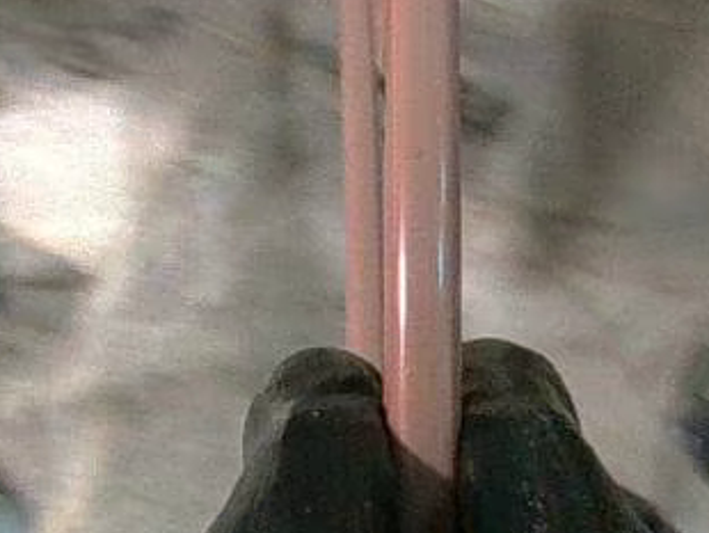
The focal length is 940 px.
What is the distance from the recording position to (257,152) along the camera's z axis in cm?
92.5

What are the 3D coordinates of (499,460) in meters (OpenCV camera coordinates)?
(0.011, 0.014, 0.068)

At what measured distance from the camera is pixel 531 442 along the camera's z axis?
69mm

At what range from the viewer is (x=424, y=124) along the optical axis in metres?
0.079

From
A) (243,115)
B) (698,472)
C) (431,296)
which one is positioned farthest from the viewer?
(243,115)

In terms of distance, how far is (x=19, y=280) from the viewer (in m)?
0.879

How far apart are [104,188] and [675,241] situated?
55.0 centimetres

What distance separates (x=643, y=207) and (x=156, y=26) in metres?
0.534

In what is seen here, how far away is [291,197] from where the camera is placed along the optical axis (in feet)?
2.961

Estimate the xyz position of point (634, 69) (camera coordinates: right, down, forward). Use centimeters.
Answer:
(28.0, -19.5, 94.9)

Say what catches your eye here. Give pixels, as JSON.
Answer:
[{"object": "pink hanger", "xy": [417, 124]}]

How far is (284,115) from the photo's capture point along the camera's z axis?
3.091 ft

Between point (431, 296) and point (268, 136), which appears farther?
point (268, 136)

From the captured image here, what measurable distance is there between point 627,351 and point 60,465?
1.680 ft

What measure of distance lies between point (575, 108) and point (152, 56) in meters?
0.437

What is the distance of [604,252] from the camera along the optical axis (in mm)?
871

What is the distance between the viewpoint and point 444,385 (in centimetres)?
7.3

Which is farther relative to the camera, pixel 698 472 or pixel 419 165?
pixel 698 472
